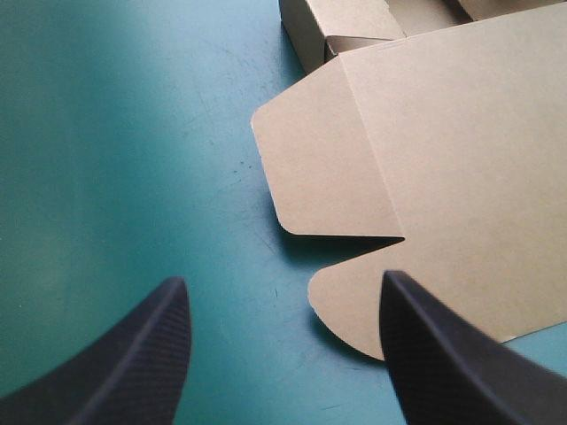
**Question:** Would you say pixel (x=17, y=384) lies more than 60 centimeters from where the camera is? Reply YES or NO.
**Answer:** NO

**Question:** Estimate how far from the lens pixel (x=425, y=369) is. Measure in centimeters.
**Answer:** 8.8 centimeters

**Question:** Which one's further back, pixel (x=462, y=230) or pixel (x=33, y=60)?
**Answer:** pixel (x=33, y=60)

**Question:** So how far away from us is pixel (x=526, y=58) in this picture? Measure in centimeters.
**Answer:** 38.5 centimeters

**Question:** Given pixel (x=334, y=384) and pixel (x=239, y=76), return the one farther from the camera.
**Answer:** pixel (x=239, y=76)

